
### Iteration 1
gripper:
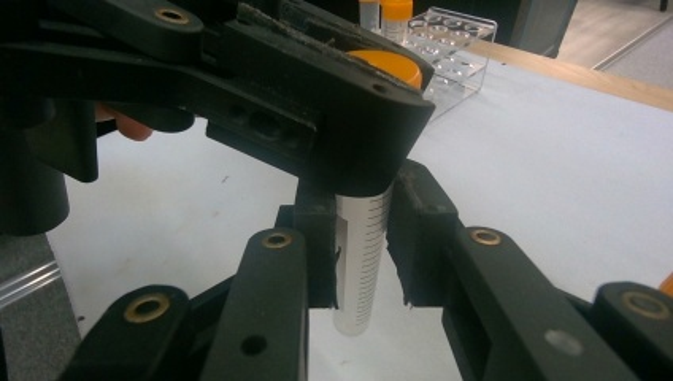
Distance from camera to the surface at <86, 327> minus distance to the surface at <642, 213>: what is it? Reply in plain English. Approximately -0.039 m.
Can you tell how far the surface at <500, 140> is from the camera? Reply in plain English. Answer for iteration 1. Approximately 0.316 m.
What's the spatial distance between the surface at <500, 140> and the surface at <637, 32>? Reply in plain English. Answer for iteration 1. Close to 2.793 m.

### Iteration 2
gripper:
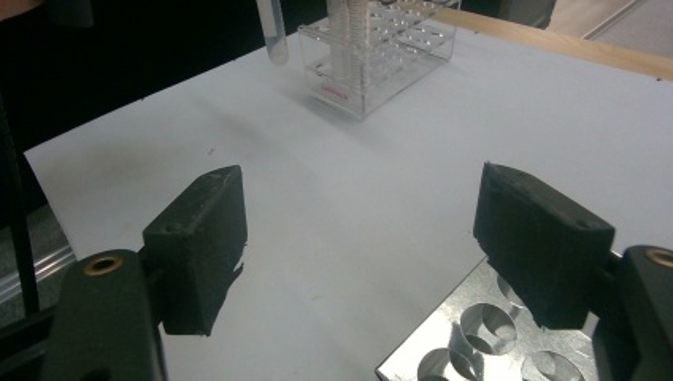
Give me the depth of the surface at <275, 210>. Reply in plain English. It's about 0.266 m away.

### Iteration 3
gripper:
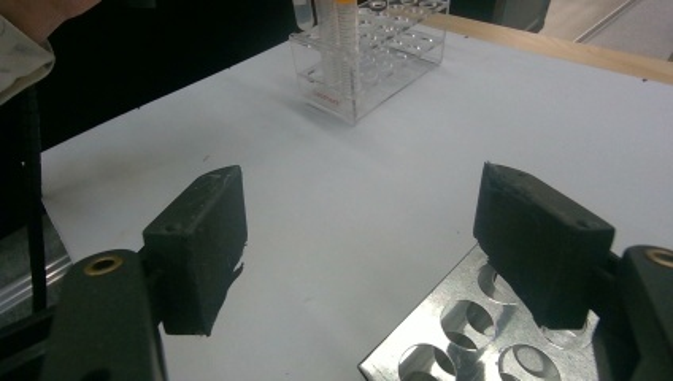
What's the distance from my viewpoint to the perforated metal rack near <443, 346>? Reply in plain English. Close to 0.120 m.
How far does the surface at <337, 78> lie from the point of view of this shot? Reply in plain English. About 0.318 m.
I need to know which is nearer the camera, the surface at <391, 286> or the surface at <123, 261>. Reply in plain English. That would be the surface at <123, 261>.
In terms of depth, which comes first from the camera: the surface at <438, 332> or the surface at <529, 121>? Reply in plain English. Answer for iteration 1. The surface at <438, 332> is nearer the lens.
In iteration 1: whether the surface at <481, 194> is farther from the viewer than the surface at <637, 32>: no
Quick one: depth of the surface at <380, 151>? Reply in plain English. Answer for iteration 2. Close to 0.301 m.
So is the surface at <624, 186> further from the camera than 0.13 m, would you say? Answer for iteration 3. yes
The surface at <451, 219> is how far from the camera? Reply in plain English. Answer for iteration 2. Somewhere near 0.245 m.
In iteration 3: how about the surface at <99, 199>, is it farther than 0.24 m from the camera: yes
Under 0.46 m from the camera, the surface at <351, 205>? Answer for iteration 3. yes
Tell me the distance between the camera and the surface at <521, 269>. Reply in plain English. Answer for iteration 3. It's about 0.085 m away.
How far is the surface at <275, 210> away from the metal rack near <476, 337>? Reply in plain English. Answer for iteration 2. About 0.179 m apart.
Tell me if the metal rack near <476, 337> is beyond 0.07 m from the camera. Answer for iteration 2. yes
